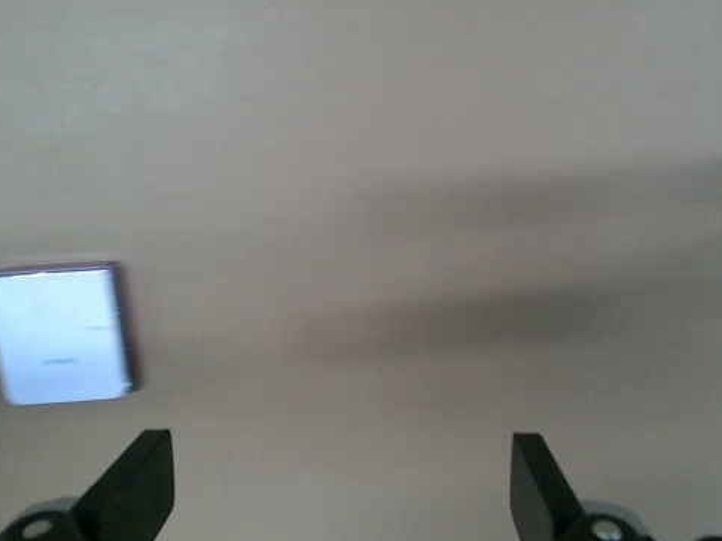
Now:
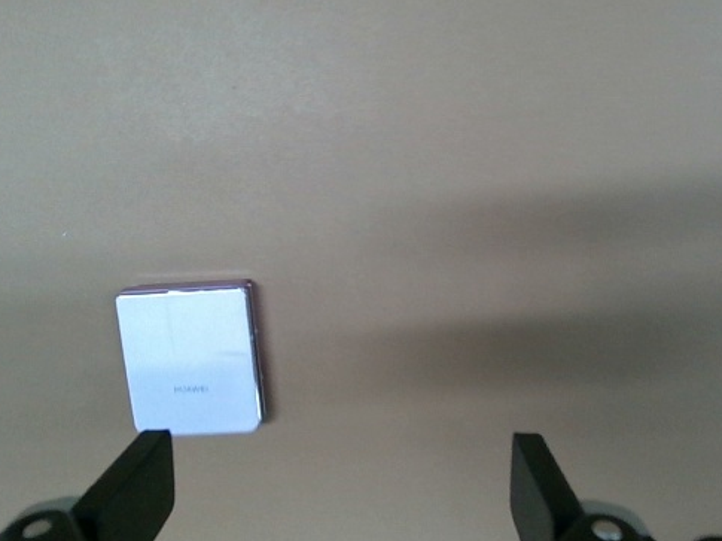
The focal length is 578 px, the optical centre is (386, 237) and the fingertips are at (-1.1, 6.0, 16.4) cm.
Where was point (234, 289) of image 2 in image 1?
[99, 270]
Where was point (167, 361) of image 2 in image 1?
[35, 336]
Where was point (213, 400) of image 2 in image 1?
[80, 370]
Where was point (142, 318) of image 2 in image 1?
[9, 297]
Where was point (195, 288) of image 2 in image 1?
[61, 269]
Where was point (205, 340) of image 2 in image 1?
[71, 317]
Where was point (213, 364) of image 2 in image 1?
[79, 338]
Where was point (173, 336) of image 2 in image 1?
[40, 313]
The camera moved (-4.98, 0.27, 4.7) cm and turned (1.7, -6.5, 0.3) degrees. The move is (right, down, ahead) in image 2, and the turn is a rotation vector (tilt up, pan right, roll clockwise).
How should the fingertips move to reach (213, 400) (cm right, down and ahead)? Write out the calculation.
Same point in image 1: (80, 370)
Lens distortion: small
With the camera's turn undone = (80, 370) rotated by (-1.7, 6.5, -0.3) degrees = (158, 382)
Parallax in x = 158 - 213 = -55 px
Pixels from centre = 158 - 386 = -228 px
Depth = (focal length * move right - pixels from centre * move ahead) / parallax = (578 * (-4.98) - (-228) * 4.7) / (-55) = (-2878.44 - (-1071.6)) / (-55) = -1806.84 / (-55) = 32.9 cm
Right of the camera = (x - centre x) * depth / focal length = (213 - 386) * 32.9 / 578 = -9.8 cm
Down from the camera = (y - centre y) * depth / focal length = (400 - 237) * 32.9 / 578 = 9.3 cm
From the fingertips = (right, down, depth) - fingertips = (-9.8, 9.3, 32.9) - (-1.1, 6.0, 16.4) = (-8.7, 3.3, 16.5) cm
Would closing now pinch that exact spot? no
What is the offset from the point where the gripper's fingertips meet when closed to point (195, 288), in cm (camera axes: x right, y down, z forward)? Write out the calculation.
Same point in image 1: (61, 269)
Lens distortion: small
With the camera's turn undone = (61, 269) rotated by (-1.7, 6.5, -0.3) degrees = (142, 285)
Parallax in x = 142 - 195 = -53 px
Pixels from centre = 142 - 386 = -244 px
Depth = (focal length * move right - pixels from centre * move ahead) / parallax = (578 * (-4.98) - (-244) * 4.7) / (-53) = (-2878.44 - (-1146.8)) / (-53) = -1731.64 / (-53) = 32.7 cm
Right of the camera = (x - centre x) * depth / focal length = (195 - 386) * 32.7 / 578 = -10.8 cm
Down from the camera = (y - centre y) * depth / focal length = (288 - 237) * 32.7 / 578 = 2.9 cm
From the fingertips = (right, down, depth) - fingertips = (-10.8, 2.9, 32.7) - (-1.1, 6.0, 16.4) = (-9.7, -3.1, 16.3) cm
Would closing now pinch that exact spot? no
